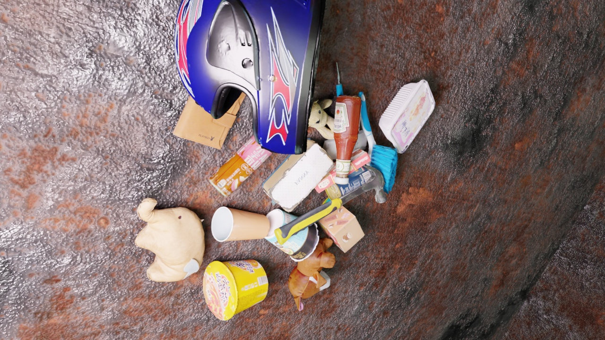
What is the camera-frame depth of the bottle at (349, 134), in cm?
100.8
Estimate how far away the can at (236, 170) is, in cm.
94.0
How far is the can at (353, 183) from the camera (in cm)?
114.6
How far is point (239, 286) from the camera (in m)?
1.00
